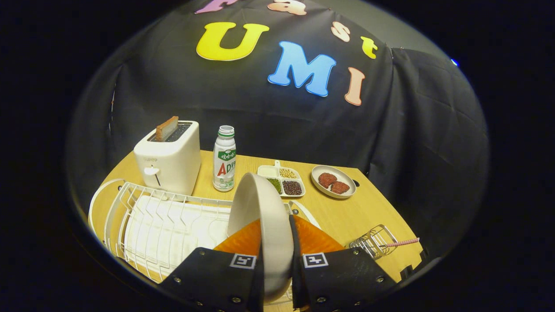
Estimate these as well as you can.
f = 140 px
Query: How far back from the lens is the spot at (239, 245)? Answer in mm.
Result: ~78 mm.
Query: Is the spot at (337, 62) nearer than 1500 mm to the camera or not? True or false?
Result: True.
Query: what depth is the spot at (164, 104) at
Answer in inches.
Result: ~18.2 in.
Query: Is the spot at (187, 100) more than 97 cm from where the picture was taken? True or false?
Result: False.
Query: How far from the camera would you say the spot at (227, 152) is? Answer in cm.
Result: ~30.0 cm.
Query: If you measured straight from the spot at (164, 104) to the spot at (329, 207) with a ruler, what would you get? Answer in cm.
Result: ~79.9 cm.
